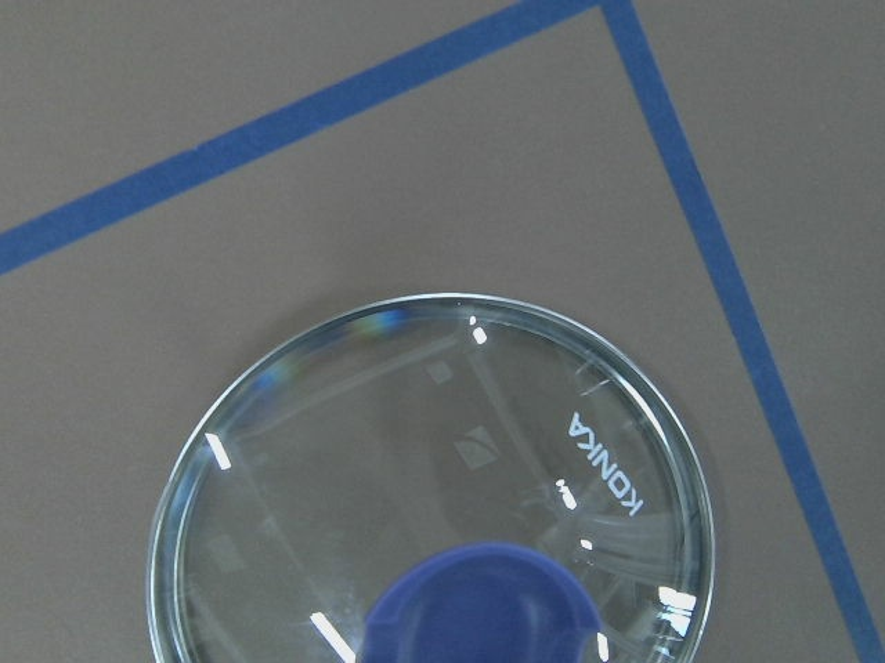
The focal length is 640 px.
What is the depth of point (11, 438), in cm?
18.8
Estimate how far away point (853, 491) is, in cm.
23.2
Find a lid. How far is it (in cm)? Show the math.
Position in the image: (444, 477)
Opposite edges: (170, 478), (701, 478)
Size in pixels = 701 − 170 = 531 px
Real size ≈ 17.4 cm
Distance = focal length × real size ÷ size in pixels = 640 × 17.4 ÷ 531 = 21.0 cm
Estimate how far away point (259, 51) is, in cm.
18.7
